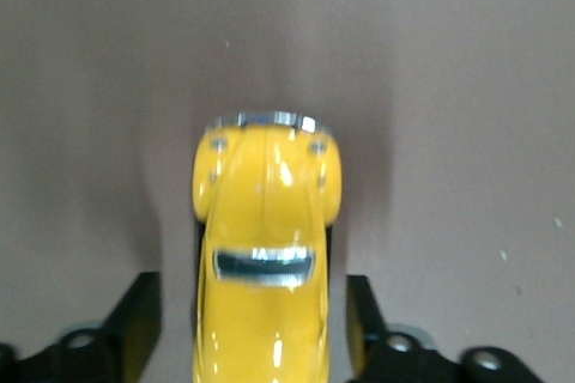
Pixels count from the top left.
**Fingertips: closer than 2 centimeters to the yellow beetle car at 266,281? Yes or no?**
No

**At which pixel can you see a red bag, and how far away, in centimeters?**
Not in this picture

